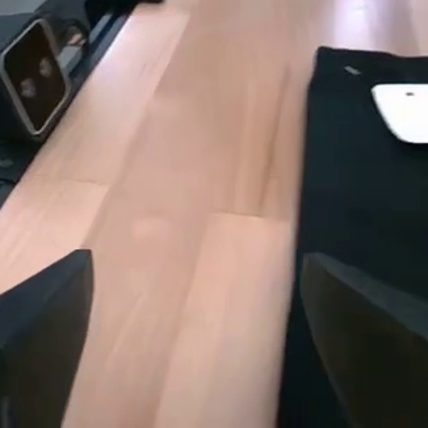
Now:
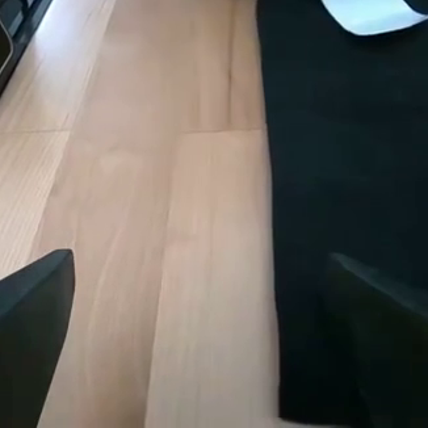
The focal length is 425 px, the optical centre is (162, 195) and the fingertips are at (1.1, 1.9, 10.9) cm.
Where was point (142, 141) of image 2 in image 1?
[175, 211]
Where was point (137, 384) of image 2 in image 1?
out of view
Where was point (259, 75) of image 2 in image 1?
[299, 162]
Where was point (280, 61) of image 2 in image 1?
[324, 151]
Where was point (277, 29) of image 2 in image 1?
[325, 118]
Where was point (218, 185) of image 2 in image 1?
[240, 273]
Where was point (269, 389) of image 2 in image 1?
out of view
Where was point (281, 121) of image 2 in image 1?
[314, 213]
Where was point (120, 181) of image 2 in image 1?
[148, 249]
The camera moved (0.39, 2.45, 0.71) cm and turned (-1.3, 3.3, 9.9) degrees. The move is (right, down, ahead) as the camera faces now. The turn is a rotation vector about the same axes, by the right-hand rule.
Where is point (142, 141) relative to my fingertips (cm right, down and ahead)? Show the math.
In image 1: (175, 211)
Lens distortion: small
Without the rotation = (175, 211) rotated by (1.3, -3.3, -9.9) degrees = (152, 201)
Disparity in y = 201 - 141 = 60 px
Pixels from centre = 201 - 195 = 6 px
Depth = (focal length * move down - pixels from centre * move ahead) / disparity = (425 * 2.45 - 6 * 0.71) / 60 = (1041.25 - 4.26) / 60 = 1036.99 / 60 = 17.3 cm
Right of the camera = (x - centre x) * depth / focal length = (142 - 162) * 17.3 / 425 = -0.8 cm
Down from the camera = (y - centre y) * depth / focal length = (141 - 195) * 17.3 / 425 = -2.2 cm
Offset = (right, down, depth) - fingertips = (-0.8, -2.2, 17.3) - (1.1, 1.9, 10.9) = (-1.9, -4.1, 6.4) cm
Between the fingers? no
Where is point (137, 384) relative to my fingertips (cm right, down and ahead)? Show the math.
In image 1: out of view, so can't triangulate
Depth: about 11.3 cm
Right of the camera = (x - centre x) * depth / focal length = (137 - 162) * 11.3 / 425 = -0.7 cm
Down from the camera = (y - centre y) * depth / focal length = (384 - 195) * 11.3 / 425 = 5.0 cm
Offset = (right, down, depth) - fingertips = (-0.7, 5.0, 11.3) - (1.1, 1.9, 10.9) = (-1.8, 3.1, 0.4) cm
Between the fingers? no
